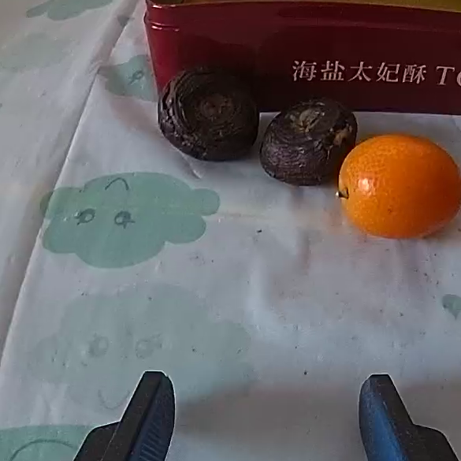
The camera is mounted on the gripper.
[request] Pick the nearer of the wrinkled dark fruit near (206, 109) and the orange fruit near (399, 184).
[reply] The orange fruit.
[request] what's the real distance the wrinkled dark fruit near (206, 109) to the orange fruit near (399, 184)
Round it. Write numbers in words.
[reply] Eight centimetres.
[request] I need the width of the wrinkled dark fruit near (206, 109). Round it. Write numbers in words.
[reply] Four centimetres.
